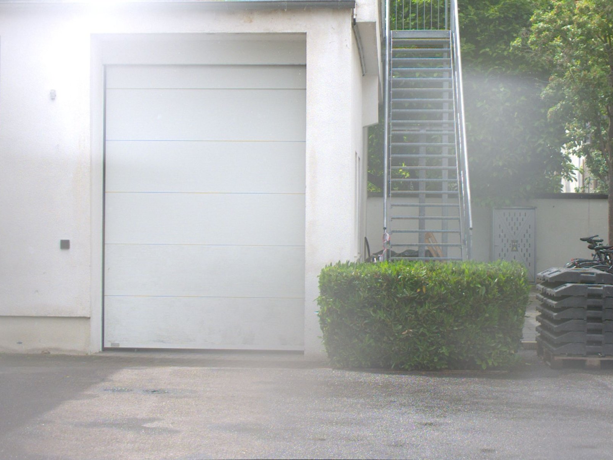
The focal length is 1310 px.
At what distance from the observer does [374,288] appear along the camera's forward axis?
12.7 meters

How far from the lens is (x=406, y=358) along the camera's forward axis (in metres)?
12.6

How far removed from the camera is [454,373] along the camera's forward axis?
41.8ft

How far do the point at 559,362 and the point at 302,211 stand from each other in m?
3.66

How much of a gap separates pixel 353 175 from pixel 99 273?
121 inches

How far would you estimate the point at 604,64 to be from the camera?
2141cm

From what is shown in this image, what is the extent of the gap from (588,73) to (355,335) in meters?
9.48

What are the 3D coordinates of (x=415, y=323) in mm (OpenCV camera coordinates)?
(1047, 895, 12623)

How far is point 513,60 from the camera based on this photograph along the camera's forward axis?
2569 centimetres

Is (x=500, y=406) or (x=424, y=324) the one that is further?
(x=424, y=324)

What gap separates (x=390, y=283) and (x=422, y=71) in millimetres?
9849

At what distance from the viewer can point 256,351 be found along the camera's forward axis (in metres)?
15.5

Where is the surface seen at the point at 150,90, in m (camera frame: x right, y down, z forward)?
(-1.85, -1.64, 15.54)

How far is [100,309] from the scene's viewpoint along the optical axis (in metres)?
14.9

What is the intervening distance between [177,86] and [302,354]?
3.46 meters

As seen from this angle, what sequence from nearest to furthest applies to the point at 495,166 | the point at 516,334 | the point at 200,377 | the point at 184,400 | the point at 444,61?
1. the point at 184,400
2. the point at 200,377
3. the point at 516,334
4. the point at 444,61
5. the point at 495,166

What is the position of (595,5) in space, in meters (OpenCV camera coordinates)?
(5.31, -4.11, 24.18)

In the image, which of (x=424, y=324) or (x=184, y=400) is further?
(x=424, y=324)

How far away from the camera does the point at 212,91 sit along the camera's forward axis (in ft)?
50.9

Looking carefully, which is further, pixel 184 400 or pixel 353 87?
pixel 353 87

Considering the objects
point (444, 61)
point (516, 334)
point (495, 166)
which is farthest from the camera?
point (495, 166)

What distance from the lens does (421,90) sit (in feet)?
83.7

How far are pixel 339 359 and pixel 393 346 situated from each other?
60cm
